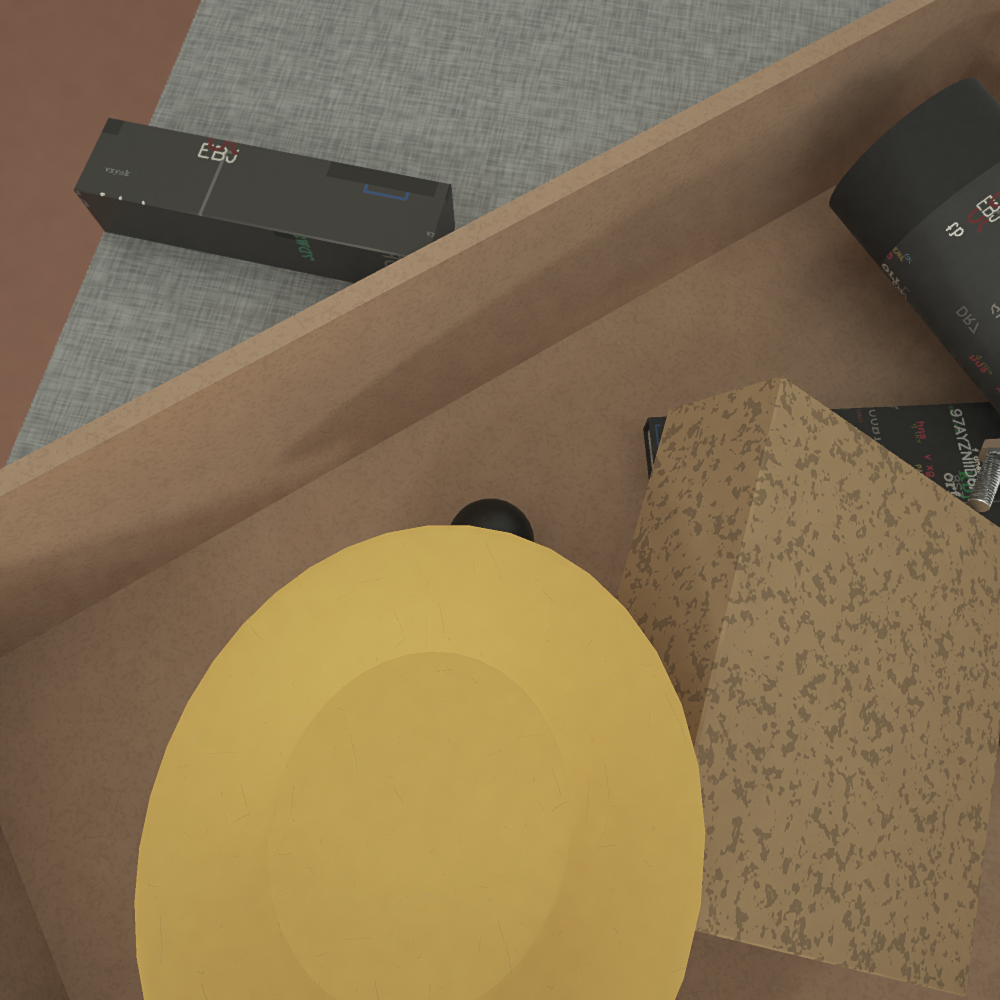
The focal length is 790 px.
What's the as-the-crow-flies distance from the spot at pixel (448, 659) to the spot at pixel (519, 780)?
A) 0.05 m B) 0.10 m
A
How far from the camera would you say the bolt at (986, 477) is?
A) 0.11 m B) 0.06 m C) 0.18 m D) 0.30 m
D
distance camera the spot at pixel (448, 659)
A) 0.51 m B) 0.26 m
B
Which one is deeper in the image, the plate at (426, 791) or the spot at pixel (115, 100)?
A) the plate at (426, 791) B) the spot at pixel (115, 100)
B
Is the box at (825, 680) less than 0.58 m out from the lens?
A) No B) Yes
B
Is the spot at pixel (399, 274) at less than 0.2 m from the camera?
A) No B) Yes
A
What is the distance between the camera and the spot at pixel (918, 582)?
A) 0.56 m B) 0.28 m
B
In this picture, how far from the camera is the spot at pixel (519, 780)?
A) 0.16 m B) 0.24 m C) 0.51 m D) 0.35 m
B
